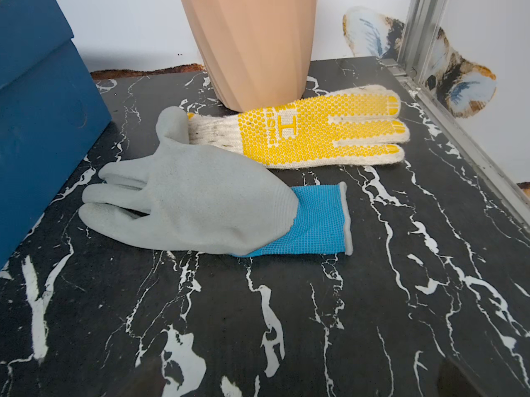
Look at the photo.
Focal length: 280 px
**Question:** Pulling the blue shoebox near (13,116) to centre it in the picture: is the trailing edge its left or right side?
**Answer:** left

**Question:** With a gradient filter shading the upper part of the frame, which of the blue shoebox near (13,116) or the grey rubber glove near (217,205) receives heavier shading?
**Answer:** the blue shoebox

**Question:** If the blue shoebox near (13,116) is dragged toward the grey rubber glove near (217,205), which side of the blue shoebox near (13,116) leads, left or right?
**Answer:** right

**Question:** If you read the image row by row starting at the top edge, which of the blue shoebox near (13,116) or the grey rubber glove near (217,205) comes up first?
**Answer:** the blue shoebox

